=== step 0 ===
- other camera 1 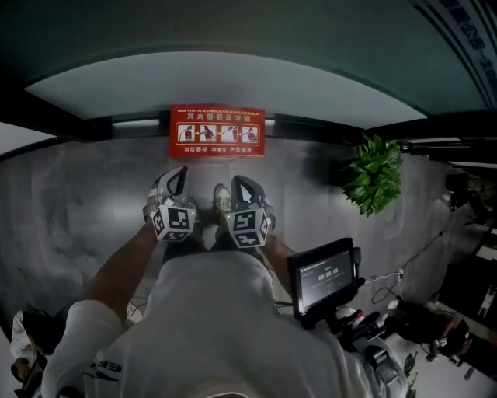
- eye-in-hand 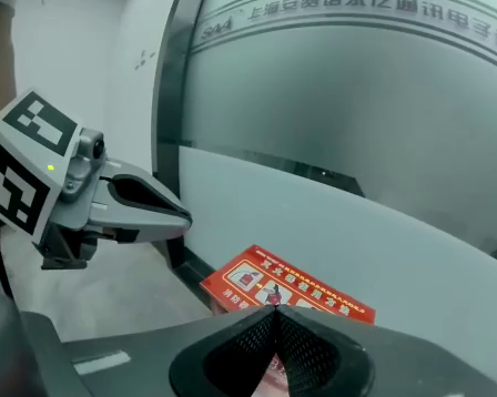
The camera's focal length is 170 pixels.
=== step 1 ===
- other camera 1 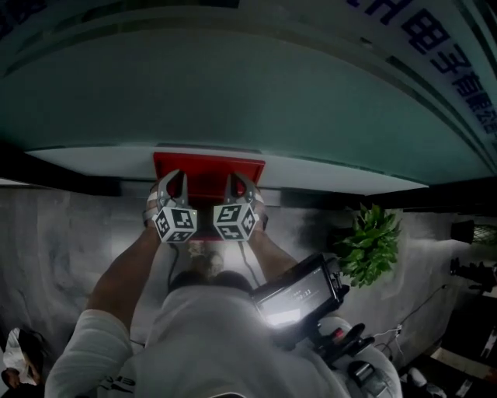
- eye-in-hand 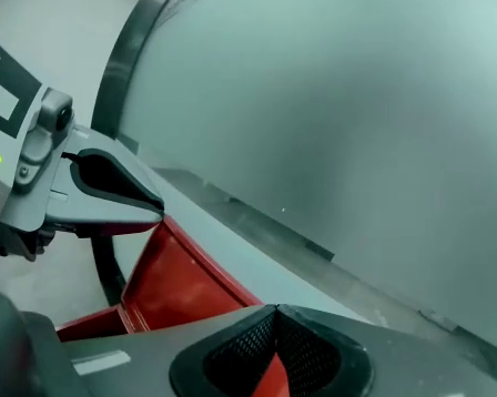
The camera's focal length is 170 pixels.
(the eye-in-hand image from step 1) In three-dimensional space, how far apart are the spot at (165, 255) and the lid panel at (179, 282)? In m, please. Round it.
0.06
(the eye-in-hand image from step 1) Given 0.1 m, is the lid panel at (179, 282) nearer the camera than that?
Nope.
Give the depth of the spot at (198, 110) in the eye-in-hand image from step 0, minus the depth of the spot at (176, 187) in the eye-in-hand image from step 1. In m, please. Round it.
0.40
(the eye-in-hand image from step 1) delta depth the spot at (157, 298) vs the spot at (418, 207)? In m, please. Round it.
0.15
